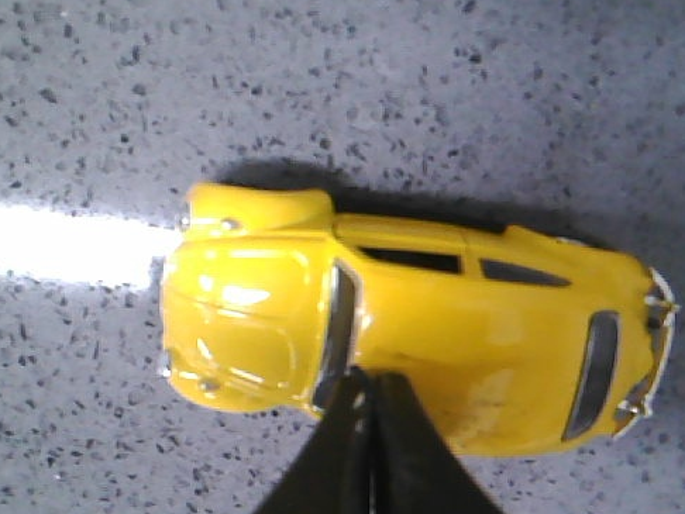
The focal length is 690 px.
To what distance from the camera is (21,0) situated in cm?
14.9

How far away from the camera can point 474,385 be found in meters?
0.129

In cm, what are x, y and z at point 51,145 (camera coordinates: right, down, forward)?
(-6.4, -2.4, 15.6)

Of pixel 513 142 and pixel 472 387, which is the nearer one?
pixel 472 387

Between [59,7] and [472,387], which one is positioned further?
[59,7]

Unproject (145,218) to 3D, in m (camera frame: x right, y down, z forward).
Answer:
(-0.044, -0.009, 0.159)

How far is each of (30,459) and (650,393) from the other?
145 mm

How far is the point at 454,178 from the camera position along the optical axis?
0.516 ft

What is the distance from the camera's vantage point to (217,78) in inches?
6.00

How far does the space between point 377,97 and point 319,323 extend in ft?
0.178

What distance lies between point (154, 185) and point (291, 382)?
56mm

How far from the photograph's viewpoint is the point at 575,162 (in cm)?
15.6

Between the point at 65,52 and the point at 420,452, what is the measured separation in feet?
0.380

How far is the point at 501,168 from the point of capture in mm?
157

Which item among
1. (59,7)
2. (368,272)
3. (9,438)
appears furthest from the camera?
(9,438)

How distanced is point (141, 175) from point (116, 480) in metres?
0.076

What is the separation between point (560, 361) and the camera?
0.429 ft

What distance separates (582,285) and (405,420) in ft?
0.180

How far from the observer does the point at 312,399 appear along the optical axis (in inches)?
5.35

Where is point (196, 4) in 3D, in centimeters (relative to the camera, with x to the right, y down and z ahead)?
(-3.1, -5.4, 14.9)

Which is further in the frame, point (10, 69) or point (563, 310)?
point (10, 69)

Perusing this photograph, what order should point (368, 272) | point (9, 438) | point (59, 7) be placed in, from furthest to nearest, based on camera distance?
point (9, 438)
point (59, 7)
point (368, 272)

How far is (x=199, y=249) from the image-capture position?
5.36 inches
